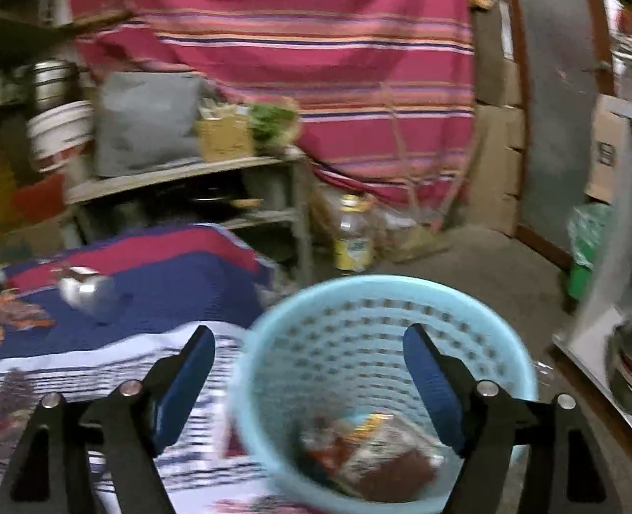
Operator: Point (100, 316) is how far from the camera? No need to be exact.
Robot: Depth: 29 centimetres.
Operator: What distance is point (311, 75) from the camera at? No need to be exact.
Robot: It's about 109 centimetres away.
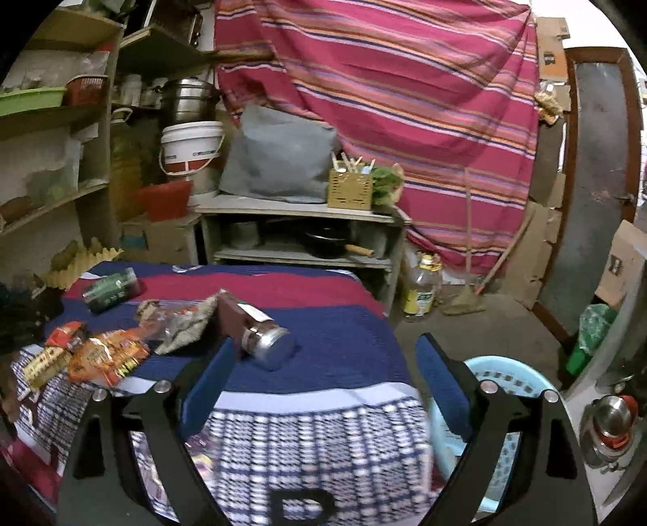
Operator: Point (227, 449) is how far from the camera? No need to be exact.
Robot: Depth: 19 centimetres.
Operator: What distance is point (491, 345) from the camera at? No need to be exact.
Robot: It's about 101 centimetres away.
